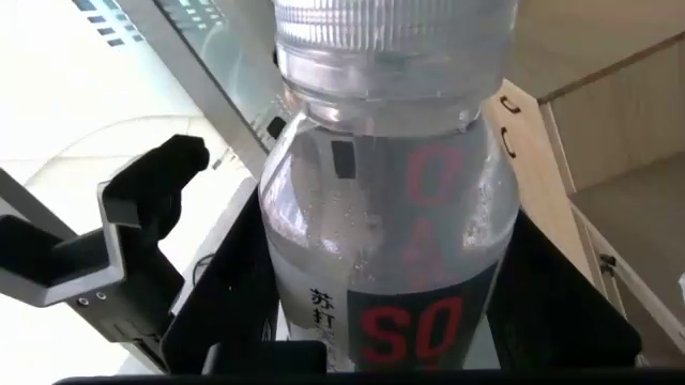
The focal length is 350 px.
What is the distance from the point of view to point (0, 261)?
0.956 ft

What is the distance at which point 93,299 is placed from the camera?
0.290m

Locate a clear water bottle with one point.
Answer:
(391, 182)

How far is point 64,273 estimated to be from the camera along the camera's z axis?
12.05 inches

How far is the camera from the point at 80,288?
0.948 feet

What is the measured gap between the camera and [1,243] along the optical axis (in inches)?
11.64

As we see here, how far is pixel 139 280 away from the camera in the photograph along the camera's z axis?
0.273 metres

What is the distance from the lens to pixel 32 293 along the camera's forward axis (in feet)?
0.977
